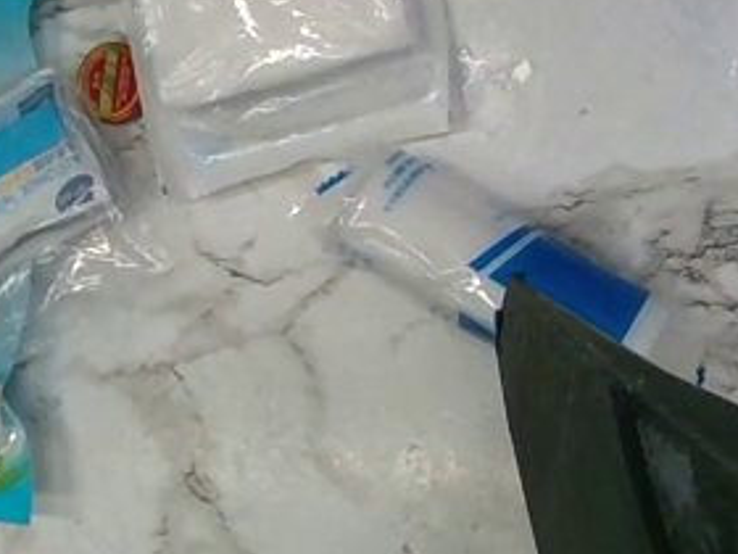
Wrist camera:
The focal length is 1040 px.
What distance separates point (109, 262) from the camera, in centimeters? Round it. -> 33 centimeters
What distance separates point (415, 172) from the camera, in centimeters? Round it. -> 28 centimeters
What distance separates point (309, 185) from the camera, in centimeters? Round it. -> 31 centimeters
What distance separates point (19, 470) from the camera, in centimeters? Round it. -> 33 centimeters
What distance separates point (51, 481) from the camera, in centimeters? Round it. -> 35 centimeters
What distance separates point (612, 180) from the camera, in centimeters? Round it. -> 28 centimeters
